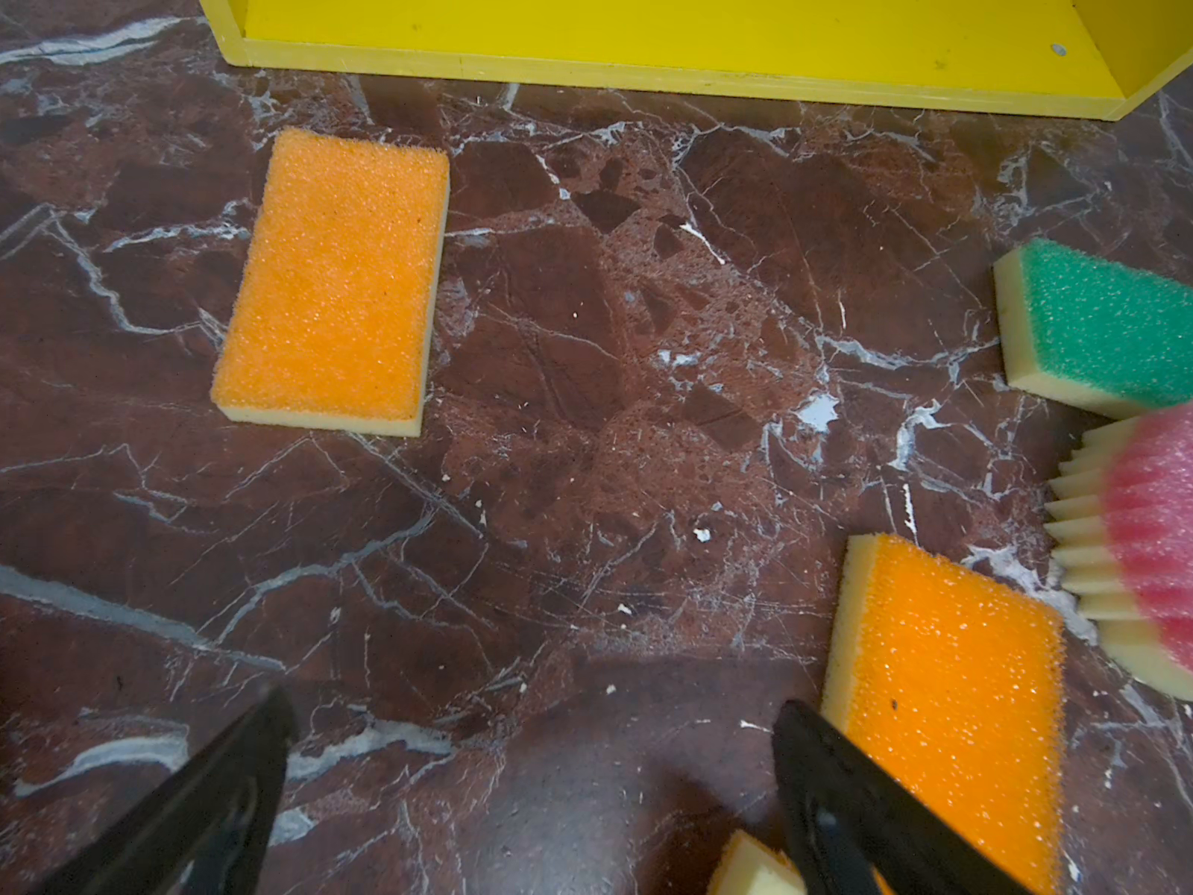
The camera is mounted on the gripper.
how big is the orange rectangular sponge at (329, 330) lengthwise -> around 11.6 centimeters
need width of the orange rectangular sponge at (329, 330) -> around 7.0 centimeters
